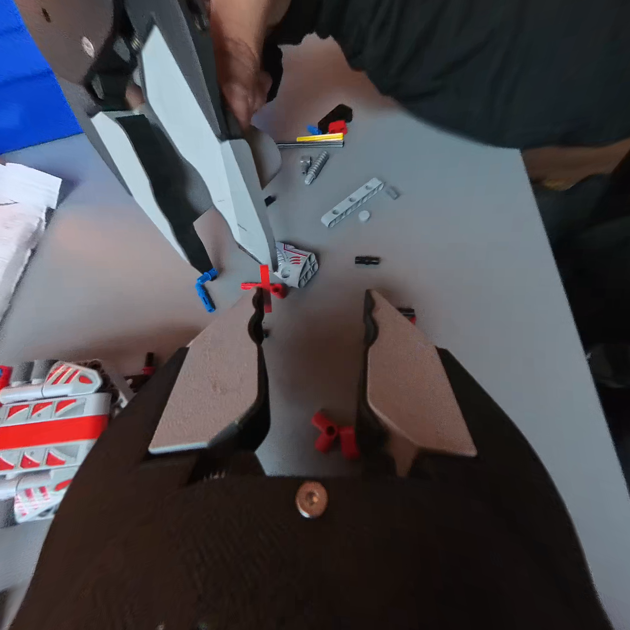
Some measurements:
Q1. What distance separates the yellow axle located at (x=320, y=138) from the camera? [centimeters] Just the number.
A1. 22

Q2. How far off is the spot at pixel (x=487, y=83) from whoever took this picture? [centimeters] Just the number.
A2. 18

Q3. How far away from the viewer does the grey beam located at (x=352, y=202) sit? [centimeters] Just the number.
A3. 19

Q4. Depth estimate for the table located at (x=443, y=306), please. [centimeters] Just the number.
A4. 17

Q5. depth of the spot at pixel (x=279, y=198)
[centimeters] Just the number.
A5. 21

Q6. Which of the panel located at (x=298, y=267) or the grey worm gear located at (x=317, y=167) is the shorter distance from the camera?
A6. panel

